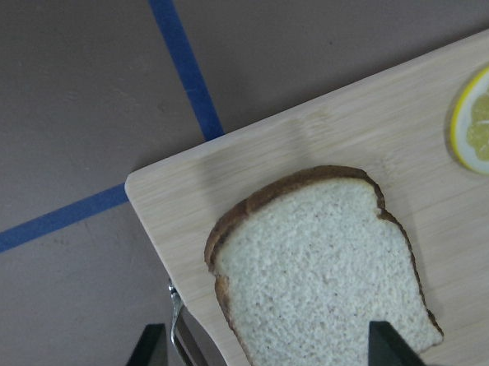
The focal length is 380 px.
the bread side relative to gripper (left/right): right
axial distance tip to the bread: 4 centimetres
